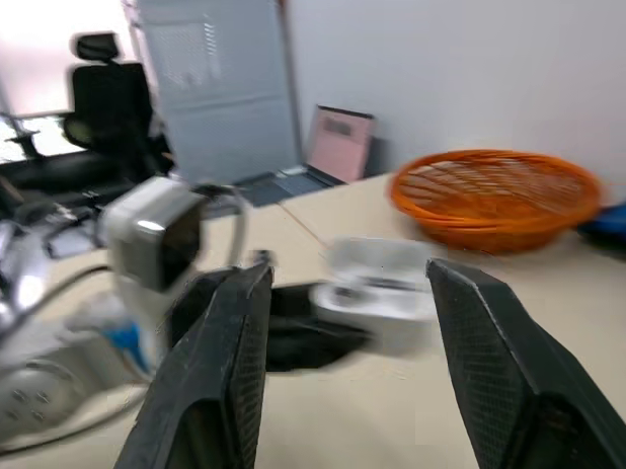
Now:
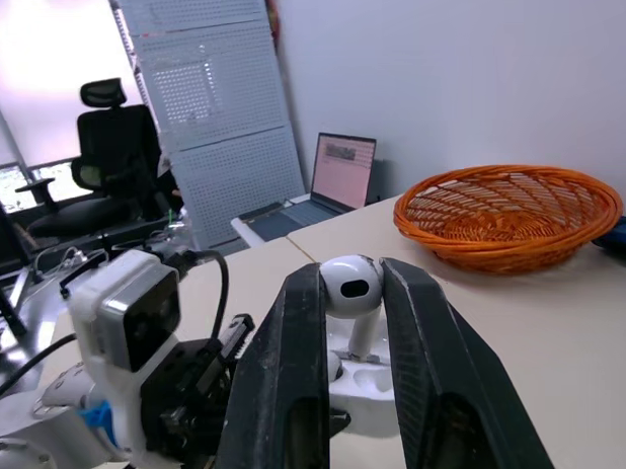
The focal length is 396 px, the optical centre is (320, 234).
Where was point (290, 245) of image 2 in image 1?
[283, 213]
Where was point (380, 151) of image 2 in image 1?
[376, 128]
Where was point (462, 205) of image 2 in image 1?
[453, 185]
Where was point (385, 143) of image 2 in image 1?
[381, 120]
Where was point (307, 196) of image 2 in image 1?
[300, 167]
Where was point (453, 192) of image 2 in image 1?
[445, 173]
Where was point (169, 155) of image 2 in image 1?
[163, 115]
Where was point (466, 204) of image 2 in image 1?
[457, 185]
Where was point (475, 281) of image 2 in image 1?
[460, 257]
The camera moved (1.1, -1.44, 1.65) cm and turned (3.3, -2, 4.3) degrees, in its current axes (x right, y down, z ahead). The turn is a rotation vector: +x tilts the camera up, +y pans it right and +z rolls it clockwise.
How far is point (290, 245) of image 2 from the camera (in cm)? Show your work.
Match in image 1: (283, 213)
Lens distortion: small
Without the rotation = (283, 213) rotated by (-3.3, 2, -4.3) degrees = (296, 238)
Shift in y = 238 - 245 = -7 px, too small to triangulate
Estimated depth ≈ 70.9 cm
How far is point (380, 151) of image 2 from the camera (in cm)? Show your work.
Match in image 1: (376, 128)
Lens distortion: small
Without the rotation = (376, 128) rotated by (-3.3, 2, -4.3) degrees = (382, 147)
Shift in y = 147 - 151 = -4 px, too small to triangulate
Estimated depth ≈ 107.7 cm
